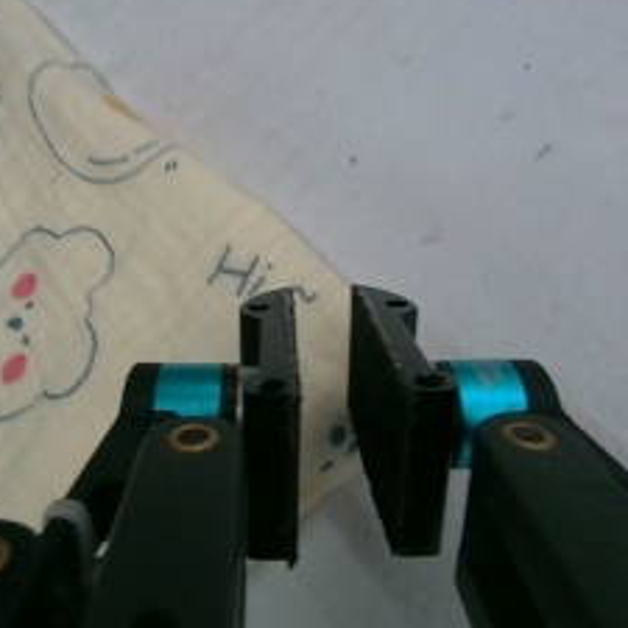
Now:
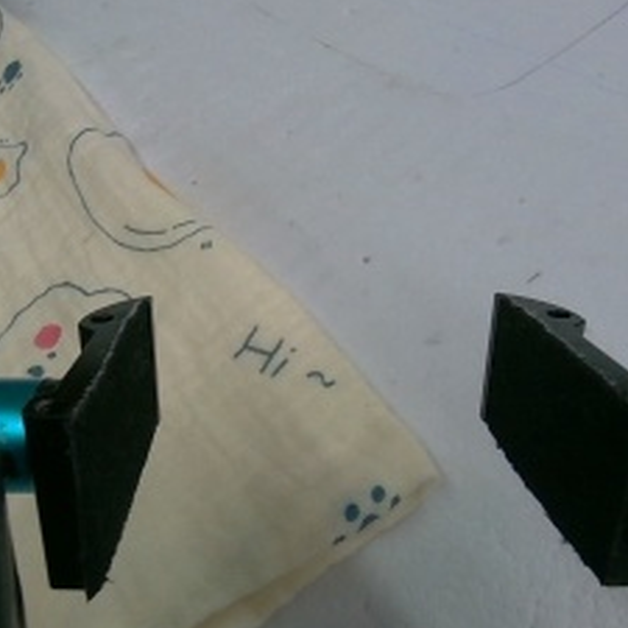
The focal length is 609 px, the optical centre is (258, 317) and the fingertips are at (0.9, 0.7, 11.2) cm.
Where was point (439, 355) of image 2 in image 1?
[438, 253]
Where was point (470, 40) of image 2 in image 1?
out of view
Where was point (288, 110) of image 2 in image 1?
[260, 9]
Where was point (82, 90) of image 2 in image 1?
[48, 27]
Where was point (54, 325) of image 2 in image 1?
[30, 273]
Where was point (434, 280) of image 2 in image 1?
[427, 171]
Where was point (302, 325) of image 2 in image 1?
[279, 238]
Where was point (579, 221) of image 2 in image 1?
[595, 81]
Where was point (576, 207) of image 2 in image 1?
[592, 65]
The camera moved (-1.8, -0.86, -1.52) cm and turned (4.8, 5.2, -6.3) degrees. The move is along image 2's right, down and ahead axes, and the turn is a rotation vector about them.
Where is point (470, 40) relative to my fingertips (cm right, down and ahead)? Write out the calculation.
Match in image 1: out of view, so can't triangulate
Estimated depth ~ 21.9 cm
Right of the camera = (x - centre x) * depth / focal length = (470 - 258) * 21.9 / 609 = 7.6 cm
Down from the camera = (y - centre y) * depth / focal length = (40 - 317) * 21.9 / 609 = -10.0 cm
From the fingertips = (right, down, depth) - fingertips = (7.6, -10.0, 21.9) - (0.9, 0.7, 11.2) = (6.7, -10.7, 10.7) cm
Would closing now pinch that exact spot? no
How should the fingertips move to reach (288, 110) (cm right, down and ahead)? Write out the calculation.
Match in image 1: (260, 9)
Lens distortion: small
Corrected for the turn = (260, 9) rotated by (-4.8, -5.2, 6.3) degrees = (236, 69)
Shift in x = 236 - 288 = -52 px
Pixels from centre = 236 - 258 = -22 px
Depth = (focal length * move right - pixels from centre * move ahead) / shift = (609 * (-1.8) - (-22) * (-1.52)) / (-52) = (-1096.2 - 33.44) / (-52) = -1129.64 / (-52) = 21.7 cm
Right of the camera = (x - centre x) * depth / focal length = (288 - 258) * 21.7 / 609 = 1.1 cm
Down from the camera = (y - centre y) * depth / focal length = (110 - 317) * 21.7 / 609 = -7.4 cm
From the fingertips = (right, down, depth) - fingertips = (1.1, -7.4, 21.7) - (0.9, 0.7, 11.2) = (0.2, -8.1, 10.5) cm
Would closing now pinch that exact spot? no
